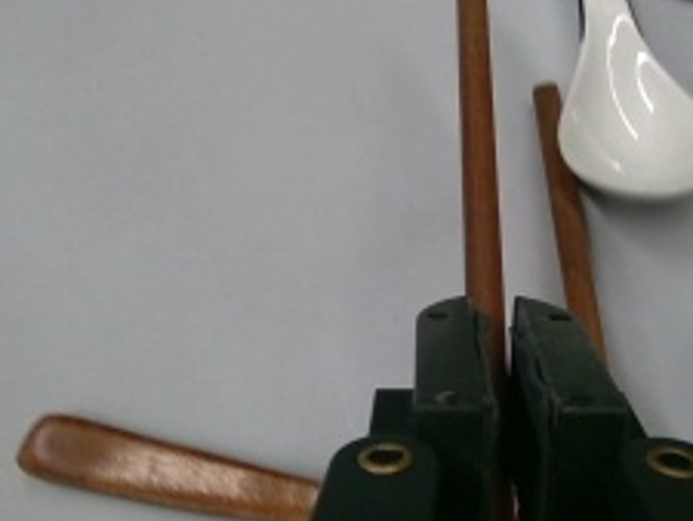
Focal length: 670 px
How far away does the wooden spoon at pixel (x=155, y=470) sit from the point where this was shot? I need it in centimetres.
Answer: 15.9 cm
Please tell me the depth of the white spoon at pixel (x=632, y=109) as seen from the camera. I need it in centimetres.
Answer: 18.2 cm
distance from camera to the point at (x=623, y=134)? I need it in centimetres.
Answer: 17.8 cm
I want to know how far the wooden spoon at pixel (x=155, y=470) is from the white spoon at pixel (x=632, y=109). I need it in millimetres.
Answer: 156 mm
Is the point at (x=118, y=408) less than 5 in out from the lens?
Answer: no
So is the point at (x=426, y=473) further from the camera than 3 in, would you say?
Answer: no
